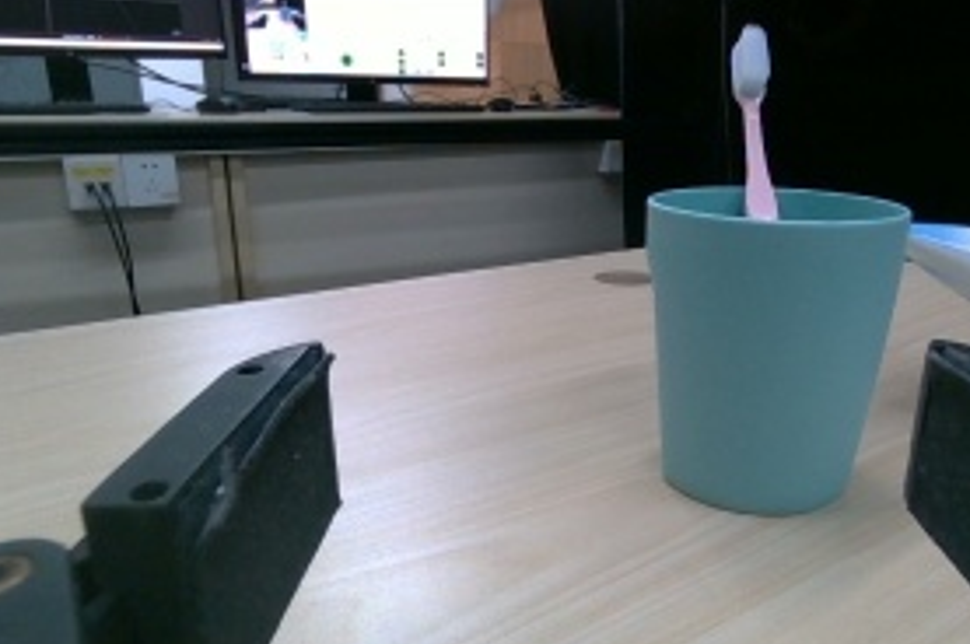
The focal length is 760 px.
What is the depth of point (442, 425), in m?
0.32
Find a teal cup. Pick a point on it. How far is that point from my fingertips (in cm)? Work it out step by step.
Where the fingertips would meet: pixel (611, 387), depth: about 11.4 cm
Teal cup: pixel (775, 292), depth: about 22.6 cm
Forward = object depth - fingertip depth = 22.6 - 11.4 = 11.2 cm
Right of the fingertips: about 5.8 cm
Down from the fingertips: about -2.1 cm
Distance = sqrt(forward^2 + right^2 + down^2) = sqrt(11.2^2 + 5.8^2 + (-2.1)^2) = 12.8 cm
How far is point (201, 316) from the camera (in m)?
0.48
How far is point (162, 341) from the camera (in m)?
0.43
